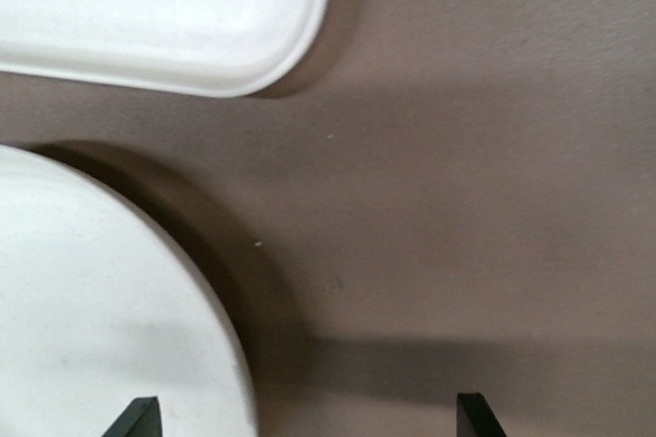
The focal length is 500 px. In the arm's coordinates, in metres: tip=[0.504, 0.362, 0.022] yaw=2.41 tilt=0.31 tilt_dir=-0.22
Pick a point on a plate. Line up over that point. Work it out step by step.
Plate: pixel (68, 310)
Where the gripper would land: (331, 363)
Gap right in the image ≈ -0.114 m
Gap up in the image ≈ 0.010 m
Image right, in the arm's axes = (cos(yaw), sin(yaw)) = (cos(2.41), sin(2.41)) = (-0.744, 0.668)
Image up, in the arm's axes = (-sin(yaw), cos(yaw)) = (-0.668, -0.744)
Move = gap right × image right + gap up × image up = -0.114 × (-0.744, 0.668) + 0.010 × (-0.668, -0.744) = (0.078, -0.084) m
New position = tip + move = (0.504, 0.362) + (0.078, -0.084) = (0.582, 0.278) m
Length of the move = √(0.078² + (-0.084)²) = 0.115 m
Lined up already (within 0.02 m)? 0.115 ≥ 0.02, so no
